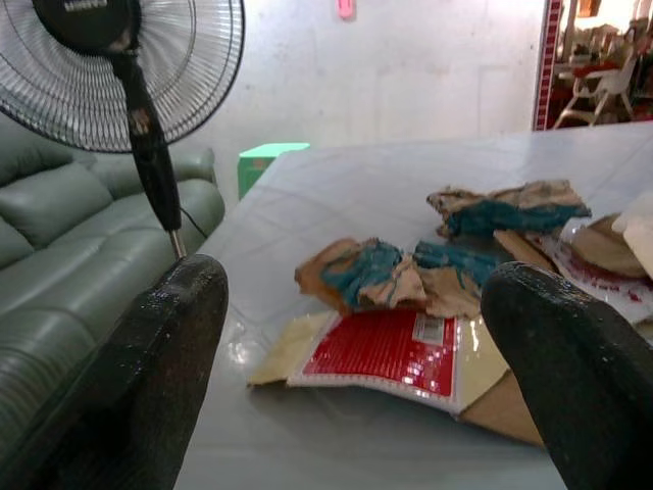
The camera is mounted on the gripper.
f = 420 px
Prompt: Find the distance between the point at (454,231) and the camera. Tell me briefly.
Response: Estimated at 37.3 cm.

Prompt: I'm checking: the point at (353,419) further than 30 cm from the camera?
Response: no

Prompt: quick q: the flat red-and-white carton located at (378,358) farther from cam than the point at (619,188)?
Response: no

